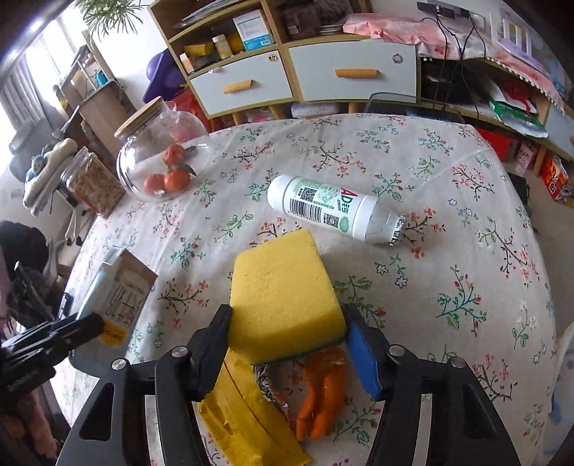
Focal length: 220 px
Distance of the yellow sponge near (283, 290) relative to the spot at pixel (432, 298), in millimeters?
108 millimeters
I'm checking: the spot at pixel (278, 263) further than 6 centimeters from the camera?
yes
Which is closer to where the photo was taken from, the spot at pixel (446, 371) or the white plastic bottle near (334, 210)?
the spot at pixel (446, 371)
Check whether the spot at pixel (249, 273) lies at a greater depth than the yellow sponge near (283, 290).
yes
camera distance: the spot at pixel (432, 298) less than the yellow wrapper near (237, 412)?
no
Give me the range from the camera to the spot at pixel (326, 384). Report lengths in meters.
0.114 meters
